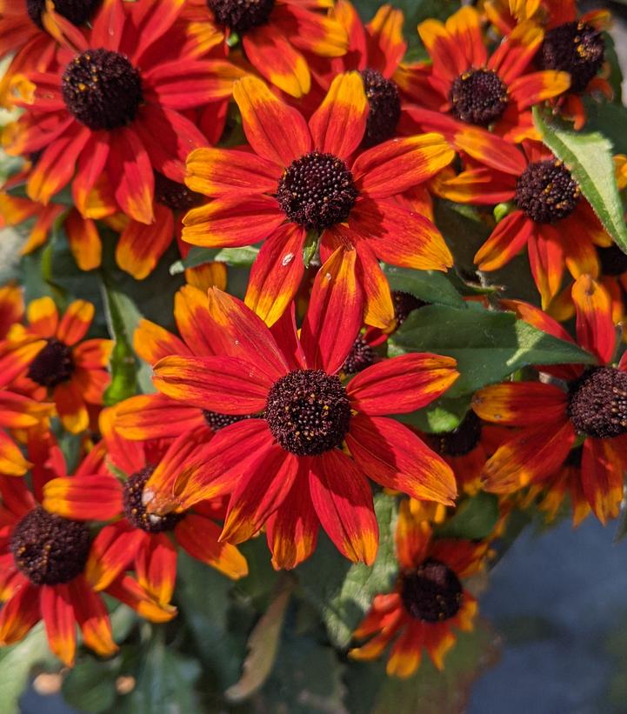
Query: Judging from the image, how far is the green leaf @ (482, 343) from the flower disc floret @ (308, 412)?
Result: 3.7 centimetres.
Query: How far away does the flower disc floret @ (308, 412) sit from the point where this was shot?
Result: 17.7 centimetres.
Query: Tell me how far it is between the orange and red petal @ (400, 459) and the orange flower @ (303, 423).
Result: 1.8 centimetres.
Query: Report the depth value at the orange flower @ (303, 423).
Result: 17.7 centimetres.
